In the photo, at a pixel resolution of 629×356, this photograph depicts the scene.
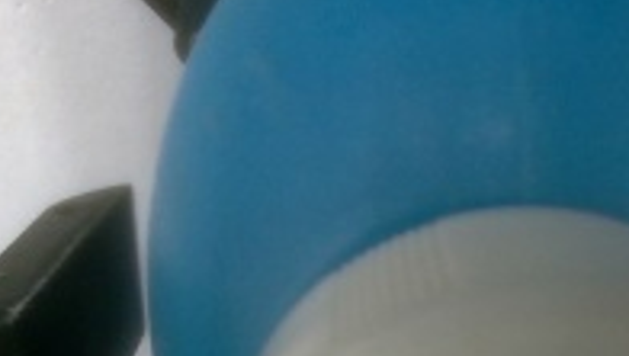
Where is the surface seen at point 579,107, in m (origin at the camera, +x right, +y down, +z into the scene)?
(0.030, -0.008, 0.080)

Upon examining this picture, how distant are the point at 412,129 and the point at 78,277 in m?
0.055

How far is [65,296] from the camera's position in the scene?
3.89 inches

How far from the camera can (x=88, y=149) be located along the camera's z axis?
0.260m

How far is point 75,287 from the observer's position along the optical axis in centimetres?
10.2

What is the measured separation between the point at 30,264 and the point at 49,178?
0.176 meters

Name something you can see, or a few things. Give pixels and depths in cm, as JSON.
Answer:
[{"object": "bottle", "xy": [479, 126], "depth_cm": 8.1}]

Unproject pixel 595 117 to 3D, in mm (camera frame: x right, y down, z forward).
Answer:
(32, -7, 79)

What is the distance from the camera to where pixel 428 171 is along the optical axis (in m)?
0.082

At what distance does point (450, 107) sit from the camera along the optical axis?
0.082 m

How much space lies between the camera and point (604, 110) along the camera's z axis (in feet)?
0.260

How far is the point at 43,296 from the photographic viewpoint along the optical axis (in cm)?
9.3

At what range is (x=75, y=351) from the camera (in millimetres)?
100
